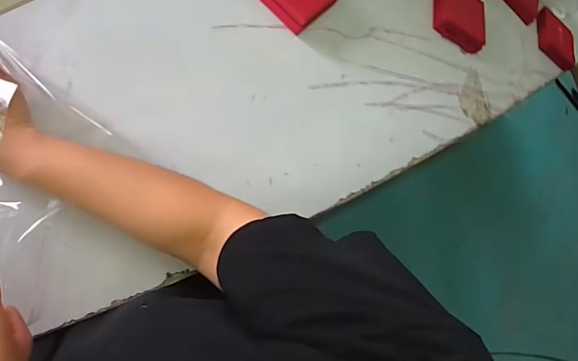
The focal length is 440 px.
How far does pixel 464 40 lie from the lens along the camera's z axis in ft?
2.096

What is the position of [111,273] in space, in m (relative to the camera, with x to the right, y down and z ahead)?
(-0.188, 0.101, 0.433)

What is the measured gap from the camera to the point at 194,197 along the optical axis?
38.4 centimetres

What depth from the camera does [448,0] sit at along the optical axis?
0.631 metres

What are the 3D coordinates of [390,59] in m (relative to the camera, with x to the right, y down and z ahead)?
(0.155, -0.170, 0.605)

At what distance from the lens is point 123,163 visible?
15.12 inches

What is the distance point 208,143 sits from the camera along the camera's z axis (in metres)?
0.500

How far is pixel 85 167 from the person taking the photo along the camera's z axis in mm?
374

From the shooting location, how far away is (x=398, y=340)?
22.1 cm

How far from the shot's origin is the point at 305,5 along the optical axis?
0.535 m

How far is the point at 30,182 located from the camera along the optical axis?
0.371 m
